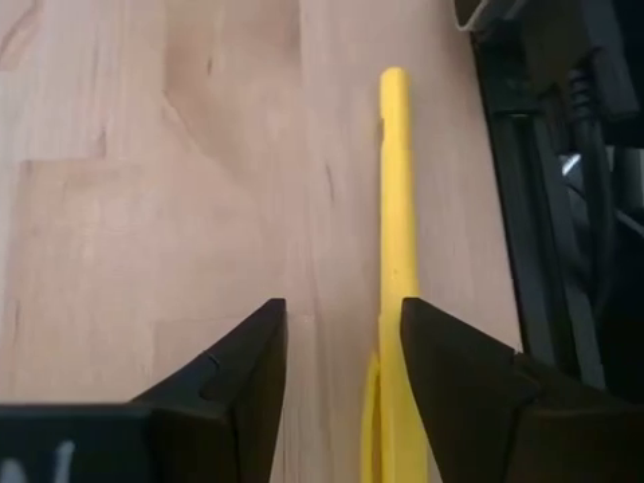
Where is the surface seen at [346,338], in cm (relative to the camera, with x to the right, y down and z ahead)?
(0.7, 2.7, 12.0)

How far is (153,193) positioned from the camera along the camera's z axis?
0.13 meters

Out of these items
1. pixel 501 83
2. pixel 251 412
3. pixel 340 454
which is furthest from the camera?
pixel 501 83

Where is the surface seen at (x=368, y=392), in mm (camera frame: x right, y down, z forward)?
(12, 41, 117)

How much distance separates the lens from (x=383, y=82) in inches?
5.37

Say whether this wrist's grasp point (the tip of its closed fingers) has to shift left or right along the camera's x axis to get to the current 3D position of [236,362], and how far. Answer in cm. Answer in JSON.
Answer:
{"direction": "left", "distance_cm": 2.1}

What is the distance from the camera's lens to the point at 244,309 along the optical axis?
0.12 metres

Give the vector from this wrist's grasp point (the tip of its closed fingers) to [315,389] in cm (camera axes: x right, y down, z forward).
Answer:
(-0.8, 2.0, 0.8)

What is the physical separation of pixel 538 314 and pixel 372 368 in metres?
0.05

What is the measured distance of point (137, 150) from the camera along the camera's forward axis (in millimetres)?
134

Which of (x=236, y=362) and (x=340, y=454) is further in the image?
(x=340, y=454)

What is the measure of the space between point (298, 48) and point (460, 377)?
116mm

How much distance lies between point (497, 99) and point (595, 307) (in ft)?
0.22

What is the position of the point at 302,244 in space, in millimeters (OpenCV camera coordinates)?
(-6, 1, 128)

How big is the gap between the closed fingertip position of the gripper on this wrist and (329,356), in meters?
0.02

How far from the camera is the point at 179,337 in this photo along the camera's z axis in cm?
12.1

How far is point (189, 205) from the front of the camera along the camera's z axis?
0.427ft

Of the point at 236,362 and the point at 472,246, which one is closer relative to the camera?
the point at 236,362

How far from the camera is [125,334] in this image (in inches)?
4.75

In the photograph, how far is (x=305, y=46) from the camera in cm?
14.4

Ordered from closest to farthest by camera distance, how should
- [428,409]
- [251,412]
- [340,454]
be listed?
1. [251,412]
2. [428,409]
3. [340,454]

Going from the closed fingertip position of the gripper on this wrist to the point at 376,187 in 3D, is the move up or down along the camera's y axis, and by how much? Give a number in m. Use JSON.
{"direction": "up", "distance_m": 0.037}

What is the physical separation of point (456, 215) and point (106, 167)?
108 millimetres

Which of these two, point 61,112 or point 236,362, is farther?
point 61,112

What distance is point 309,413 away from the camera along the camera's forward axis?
0.12 m

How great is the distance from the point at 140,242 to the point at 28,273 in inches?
1.33

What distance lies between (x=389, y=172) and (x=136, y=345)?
0.09m
